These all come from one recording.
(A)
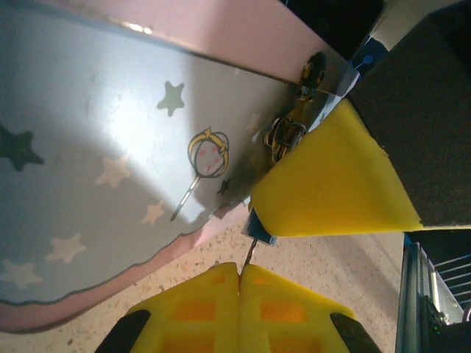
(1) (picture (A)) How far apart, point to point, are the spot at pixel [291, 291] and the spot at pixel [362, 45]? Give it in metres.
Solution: 0.125 meters
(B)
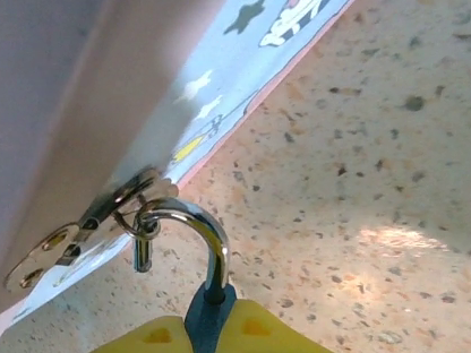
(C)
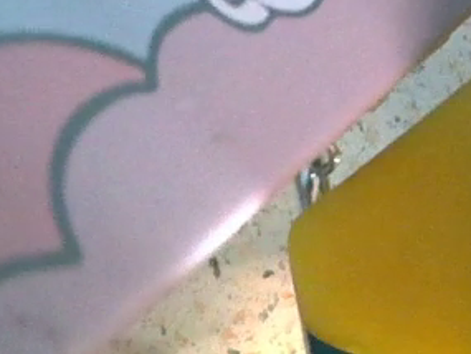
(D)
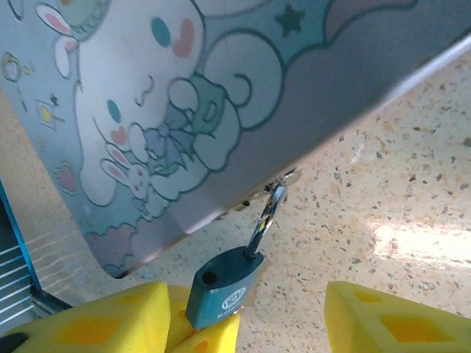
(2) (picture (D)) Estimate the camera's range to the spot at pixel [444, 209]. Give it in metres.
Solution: 0.122 meters
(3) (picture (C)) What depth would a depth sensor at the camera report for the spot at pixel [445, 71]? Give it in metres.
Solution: 0.203 meters
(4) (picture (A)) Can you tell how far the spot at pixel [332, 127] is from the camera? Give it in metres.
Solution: 0.094 meters
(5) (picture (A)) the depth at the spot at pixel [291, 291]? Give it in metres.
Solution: 0.073 meters
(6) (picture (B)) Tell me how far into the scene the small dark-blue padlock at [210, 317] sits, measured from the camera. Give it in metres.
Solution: 0.089 meters
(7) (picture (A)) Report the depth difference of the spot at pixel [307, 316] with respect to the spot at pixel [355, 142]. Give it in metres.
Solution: -0.024 meters
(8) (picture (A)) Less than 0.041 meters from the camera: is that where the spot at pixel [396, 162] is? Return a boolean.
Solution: False
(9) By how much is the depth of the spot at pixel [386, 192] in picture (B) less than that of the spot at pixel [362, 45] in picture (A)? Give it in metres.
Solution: 0.035 meters
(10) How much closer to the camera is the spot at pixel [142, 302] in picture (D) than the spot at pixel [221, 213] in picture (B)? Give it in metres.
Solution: 0.057 meters
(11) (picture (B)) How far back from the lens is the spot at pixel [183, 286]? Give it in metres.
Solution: 0.160 meters
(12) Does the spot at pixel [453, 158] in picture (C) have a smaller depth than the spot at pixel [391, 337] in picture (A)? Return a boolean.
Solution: True
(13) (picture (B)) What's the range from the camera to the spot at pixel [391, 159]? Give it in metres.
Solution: 0.102 meters
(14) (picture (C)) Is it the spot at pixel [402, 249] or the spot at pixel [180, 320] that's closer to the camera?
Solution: The spot at pixel [402, 249]
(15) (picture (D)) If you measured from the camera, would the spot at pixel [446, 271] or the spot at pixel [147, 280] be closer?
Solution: The spot at pixel [446, 271]
